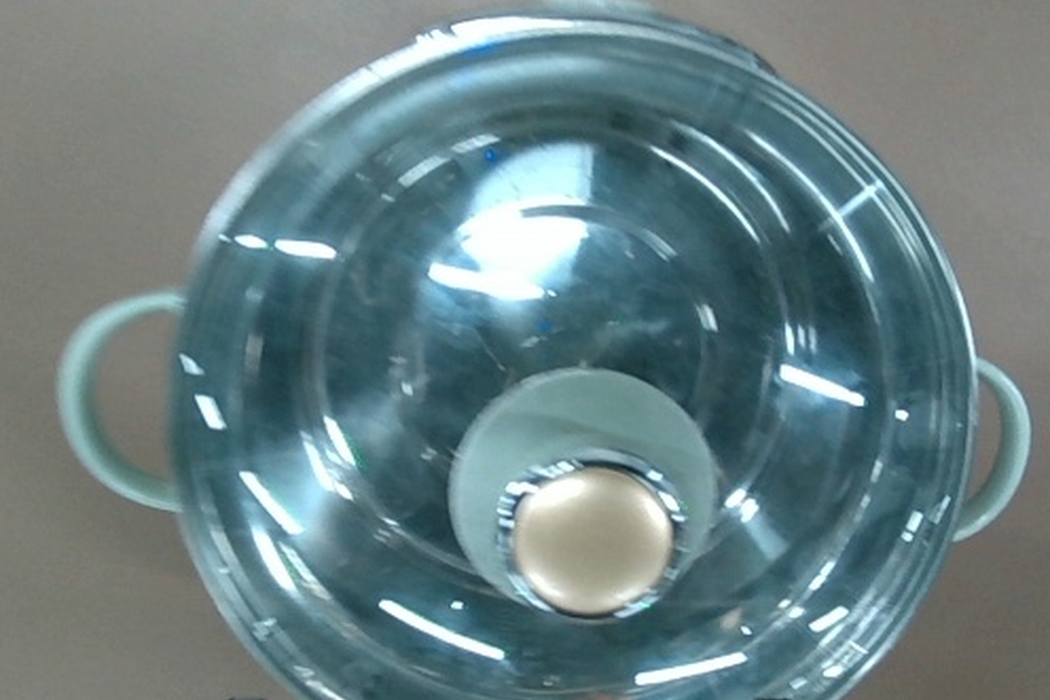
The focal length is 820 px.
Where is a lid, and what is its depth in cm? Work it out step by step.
Location: (337, 424)
Edges: (279, 134), (853, 679)
Span in pixels = sqrt((853 - 279)^2 + (679 - 134)^2) = 792 px
Physical span ≈ 25.9 cm
Depth = focal length * physical span / span in pixels = 820 * 25.9 / 792 = 26.8 cm
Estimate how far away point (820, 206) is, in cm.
26.4
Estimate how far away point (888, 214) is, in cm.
25.8
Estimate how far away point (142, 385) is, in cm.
37.3
